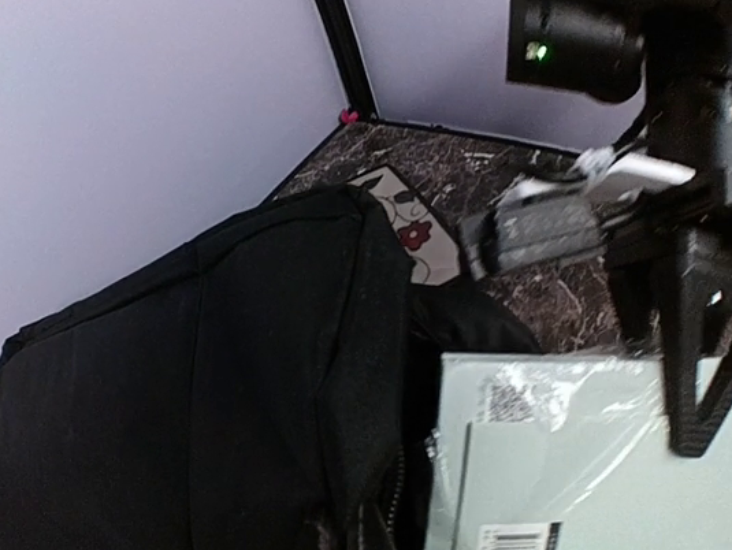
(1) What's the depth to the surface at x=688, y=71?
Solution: About 0.152 meters.
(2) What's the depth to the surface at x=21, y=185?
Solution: About 0.364 meters.
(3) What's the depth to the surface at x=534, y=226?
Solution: About 0.156 meters.
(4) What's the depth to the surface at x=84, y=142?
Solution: About 0.409 meters.
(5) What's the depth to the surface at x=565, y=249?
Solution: About 0.155 meters.
